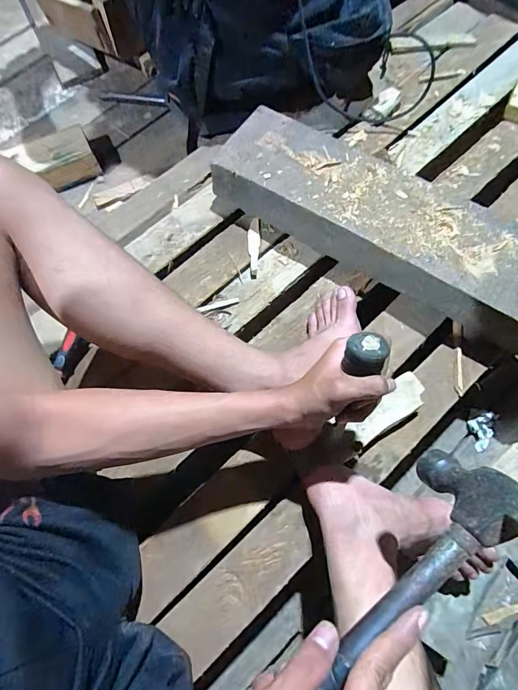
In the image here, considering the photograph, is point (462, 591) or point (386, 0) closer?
point (462, 591)

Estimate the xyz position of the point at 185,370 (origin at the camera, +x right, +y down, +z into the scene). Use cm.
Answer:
(-8.1, 2.9, 42.8)

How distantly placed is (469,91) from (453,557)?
2.728 feet

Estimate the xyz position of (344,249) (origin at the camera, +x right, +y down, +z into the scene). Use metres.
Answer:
(0.125, -0.140, 0.593)

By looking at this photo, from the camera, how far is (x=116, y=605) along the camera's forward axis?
37.2 cm

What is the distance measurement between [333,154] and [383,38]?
8.93 inches

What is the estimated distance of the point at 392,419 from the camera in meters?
0.504

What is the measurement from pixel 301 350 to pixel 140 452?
221mm

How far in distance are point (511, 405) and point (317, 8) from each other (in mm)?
684

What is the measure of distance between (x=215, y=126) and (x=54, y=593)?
0.714m

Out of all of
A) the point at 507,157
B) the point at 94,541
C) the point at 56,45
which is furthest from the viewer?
the point at 56,45

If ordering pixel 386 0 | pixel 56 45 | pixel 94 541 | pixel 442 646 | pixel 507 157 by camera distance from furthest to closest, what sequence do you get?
pixel 56 45, pixel 507 157, pixel 386 0, pixel 442 646, pixel 94 541

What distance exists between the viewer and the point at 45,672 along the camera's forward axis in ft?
0.962

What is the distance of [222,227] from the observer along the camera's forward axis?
0.649 meters

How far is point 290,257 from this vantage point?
0.634 meters

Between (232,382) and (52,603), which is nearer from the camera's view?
(52,603)

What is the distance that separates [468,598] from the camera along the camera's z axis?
0.499m

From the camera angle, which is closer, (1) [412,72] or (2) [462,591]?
(2) [462,591]

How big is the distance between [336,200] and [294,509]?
1.372 feet

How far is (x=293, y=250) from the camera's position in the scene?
2.085ft

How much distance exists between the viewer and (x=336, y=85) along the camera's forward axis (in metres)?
0.701

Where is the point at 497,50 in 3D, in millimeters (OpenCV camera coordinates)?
(456, -563, 784)

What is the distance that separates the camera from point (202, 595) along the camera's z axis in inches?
17.77
